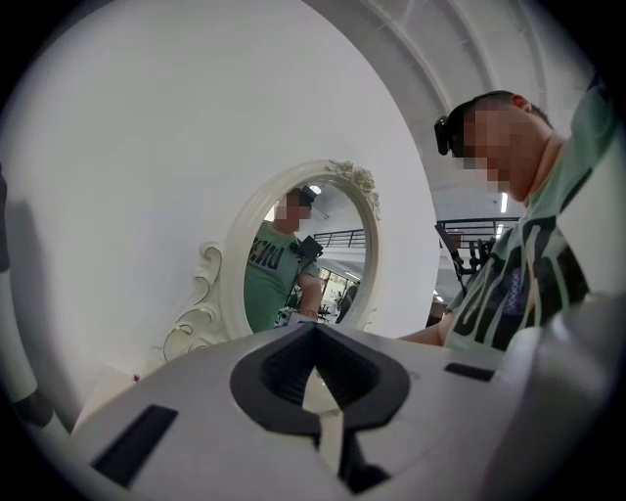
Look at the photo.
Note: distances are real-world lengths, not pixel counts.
Between pixel (268,201) and pixel (246,261), the distance is 5.5 inches.
Pixel (268,201) appears at a camera distance of 12.2 inches.
Of pixel (216,164) and pixel (391,150), the camera is farther from pixel (391,150).
